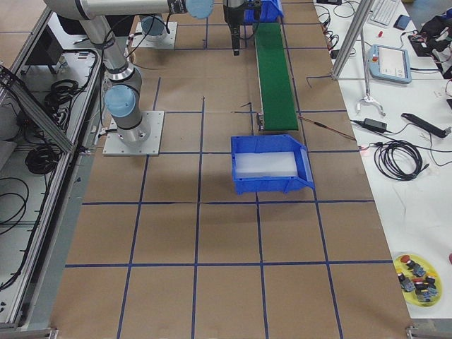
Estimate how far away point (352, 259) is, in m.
0.948
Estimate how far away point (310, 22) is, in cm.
166.0
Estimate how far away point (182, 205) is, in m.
1.057
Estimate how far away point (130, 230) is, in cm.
100.7
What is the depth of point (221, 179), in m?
1.114
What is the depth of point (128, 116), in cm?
106.2
